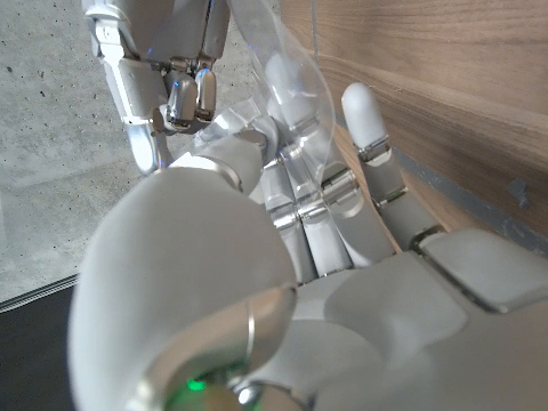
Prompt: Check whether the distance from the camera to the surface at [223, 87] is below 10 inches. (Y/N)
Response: N

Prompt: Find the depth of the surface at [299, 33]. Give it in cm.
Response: 54.1 centimetres

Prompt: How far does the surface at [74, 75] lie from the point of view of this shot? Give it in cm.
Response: 62.7 centimetres

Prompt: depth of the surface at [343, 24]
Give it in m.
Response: 0.366 metres

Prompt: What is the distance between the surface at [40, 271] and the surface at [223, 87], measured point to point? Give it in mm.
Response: 727 millimetres

